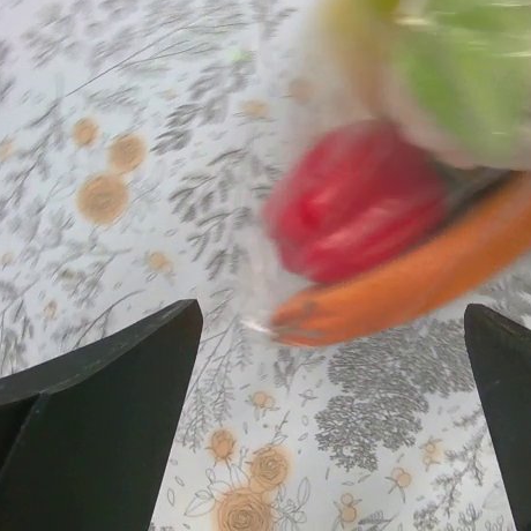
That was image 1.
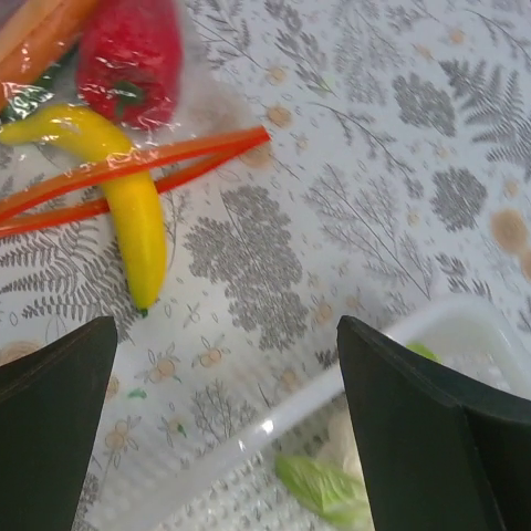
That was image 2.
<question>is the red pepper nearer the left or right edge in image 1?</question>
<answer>Right.</answer>
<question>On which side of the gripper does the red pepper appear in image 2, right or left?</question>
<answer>Left.</answer>
